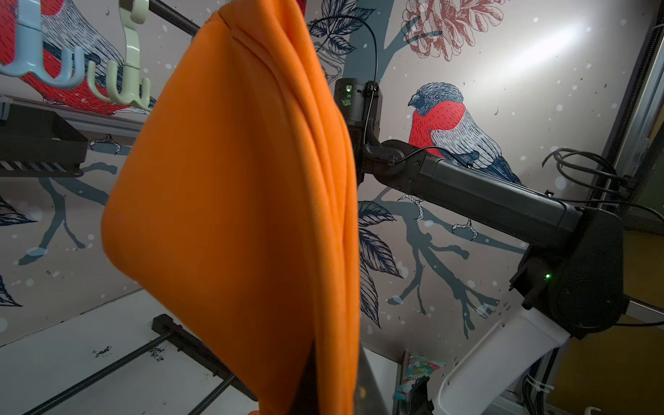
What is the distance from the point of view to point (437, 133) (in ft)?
1.896

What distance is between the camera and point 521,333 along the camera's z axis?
0.293 metres

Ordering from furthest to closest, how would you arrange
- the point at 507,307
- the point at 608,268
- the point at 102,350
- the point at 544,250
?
1. the point at 102,350
2. the point at 507,307
3. the point at 544,250
4. the point at 608,268

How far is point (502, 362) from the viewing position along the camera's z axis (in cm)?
30.6

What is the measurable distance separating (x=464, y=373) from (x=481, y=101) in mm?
508

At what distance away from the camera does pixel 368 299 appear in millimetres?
696

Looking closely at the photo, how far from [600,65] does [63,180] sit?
3.702ft

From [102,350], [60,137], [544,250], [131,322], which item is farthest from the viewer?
[131,322]

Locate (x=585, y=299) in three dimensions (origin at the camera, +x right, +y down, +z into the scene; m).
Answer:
(0.265, 0.090, 0.254)

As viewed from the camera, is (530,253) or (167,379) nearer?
(530,253)

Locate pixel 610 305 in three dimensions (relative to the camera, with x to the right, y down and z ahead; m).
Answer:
(0.285, 0.093, 0.248)

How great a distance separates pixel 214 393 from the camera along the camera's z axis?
46.1 centimetres

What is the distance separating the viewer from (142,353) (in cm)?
51.0

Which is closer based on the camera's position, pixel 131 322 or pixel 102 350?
pixel 102 350

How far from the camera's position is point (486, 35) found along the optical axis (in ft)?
1.718

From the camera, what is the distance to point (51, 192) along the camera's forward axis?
510 millimetres

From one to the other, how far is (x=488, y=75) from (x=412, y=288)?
504mm

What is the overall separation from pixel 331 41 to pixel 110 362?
0.819 m

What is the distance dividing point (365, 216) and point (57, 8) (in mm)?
736

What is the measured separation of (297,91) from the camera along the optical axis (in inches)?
2.60

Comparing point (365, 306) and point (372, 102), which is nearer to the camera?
point (372, 102)

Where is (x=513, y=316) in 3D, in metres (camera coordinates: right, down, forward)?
(0.222, 0.124, 0.298)

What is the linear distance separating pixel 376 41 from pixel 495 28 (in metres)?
0.254
